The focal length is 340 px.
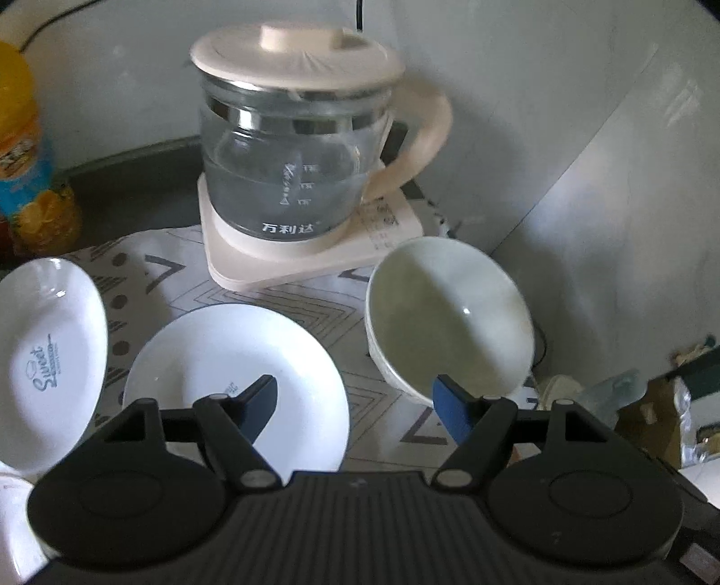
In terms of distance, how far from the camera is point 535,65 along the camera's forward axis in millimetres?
375

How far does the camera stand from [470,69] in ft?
1.213

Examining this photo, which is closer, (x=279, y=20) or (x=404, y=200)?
(x=279, y=20)

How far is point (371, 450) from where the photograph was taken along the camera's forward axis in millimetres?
266

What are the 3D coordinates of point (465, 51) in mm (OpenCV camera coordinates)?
(145, -333, 338)

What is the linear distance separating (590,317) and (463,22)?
2.665 ft

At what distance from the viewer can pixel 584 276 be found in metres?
0.769

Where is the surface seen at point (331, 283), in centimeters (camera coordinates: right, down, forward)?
(-2.5, -1.8, 33.2)

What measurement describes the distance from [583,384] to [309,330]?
93.3 centimetres

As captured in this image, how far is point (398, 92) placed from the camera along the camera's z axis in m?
0.221

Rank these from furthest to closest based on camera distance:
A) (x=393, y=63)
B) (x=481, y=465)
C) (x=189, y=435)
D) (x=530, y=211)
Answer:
(x=530, y=211), (x=393, y=63), (x=189, y=435), (x=481, y=465)

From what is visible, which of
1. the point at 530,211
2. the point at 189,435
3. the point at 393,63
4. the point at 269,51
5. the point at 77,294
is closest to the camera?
the point at 189,435

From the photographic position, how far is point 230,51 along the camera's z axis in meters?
0.163

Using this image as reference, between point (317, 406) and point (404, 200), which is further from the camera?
point (404, 200)

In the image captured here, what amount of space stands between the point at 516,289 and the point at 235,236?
0.263 meters

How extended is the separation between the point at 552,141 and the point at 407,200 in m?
0.464

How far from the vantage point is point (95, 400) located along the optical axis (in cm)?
19.7

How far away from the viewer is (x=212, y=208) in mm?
305

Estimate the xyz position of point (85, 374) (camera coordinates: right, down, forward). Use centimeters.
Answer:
(-24.6, 6.6, 22.7)

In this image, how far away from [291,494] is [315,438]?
21.1 cm

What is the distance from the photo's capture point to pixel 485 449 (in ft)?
0.229

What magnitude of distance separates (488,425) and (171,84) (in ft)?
1.266

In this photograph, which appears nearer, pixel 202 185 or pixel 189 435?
pixel 189 435
